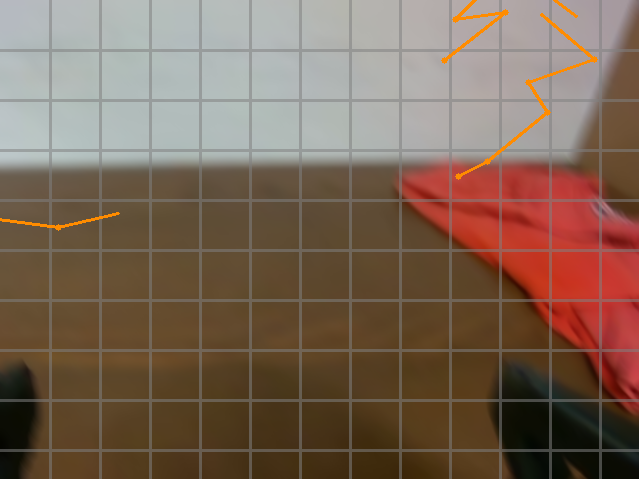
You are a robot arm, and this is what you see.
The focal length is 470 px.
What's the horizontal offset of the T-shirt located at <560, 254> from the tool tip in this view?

I'd say 27.9cm right.

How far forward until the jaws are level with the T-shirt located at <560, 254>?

Roughly 31.5cm ahead of the tips.

